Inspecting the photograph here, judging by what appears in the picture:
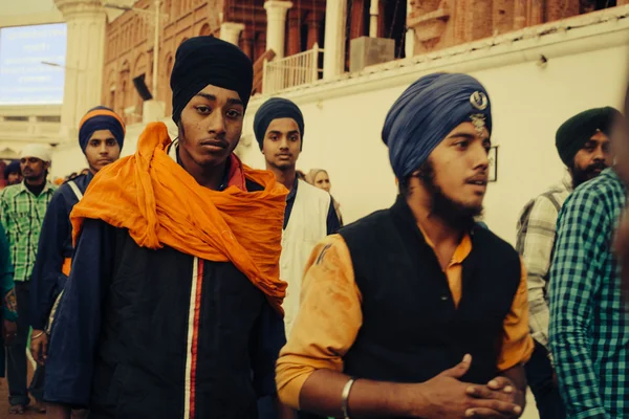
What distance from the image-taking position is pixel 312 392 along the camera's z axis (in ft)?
8.03

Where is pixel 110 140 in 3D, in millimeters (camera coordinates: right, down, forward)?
(-1189, -400, 5922)

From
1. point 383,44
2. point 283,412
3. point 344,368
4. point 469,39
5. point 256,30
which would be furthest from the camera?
point 256,30

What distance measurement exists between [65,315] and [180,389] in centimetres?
45

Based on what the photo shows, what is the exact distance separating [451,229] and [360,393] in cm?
49

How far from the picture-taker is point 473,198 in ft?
8.33

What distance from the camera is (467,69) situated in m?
12.7

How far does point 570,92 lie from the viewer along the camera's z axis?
420 inches

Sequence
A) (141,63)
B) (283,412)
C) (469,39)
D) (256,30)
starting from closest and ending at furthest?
(283,412) → (469,39) → (256,30) → (141,63)

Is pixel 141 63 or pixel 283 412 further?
pixel 141 63

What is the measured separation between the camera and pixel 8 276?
6574 millimetres

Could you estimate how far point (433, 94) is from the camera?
2531 mm

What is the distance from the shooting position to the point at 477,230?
2641mm

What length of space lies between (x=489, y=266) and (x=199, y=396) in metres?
1.13

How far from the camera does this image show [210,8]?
28938 millimetres

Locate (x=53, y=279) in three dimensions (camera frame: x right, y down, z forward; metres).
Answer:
(-1.37, 0.37, 5.35)

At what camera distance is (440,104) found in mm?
2521

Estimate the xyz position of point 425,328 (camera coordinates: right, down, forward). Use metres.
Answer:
(0.26, 0.28, 2.42)

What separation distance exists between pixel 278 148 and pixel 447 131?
3179 mm

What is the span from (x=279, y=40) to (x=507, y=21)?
947 centimetres

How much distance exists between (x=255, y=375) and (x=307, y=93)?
1458cm

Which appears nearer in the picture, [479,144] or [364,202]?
[479,144]
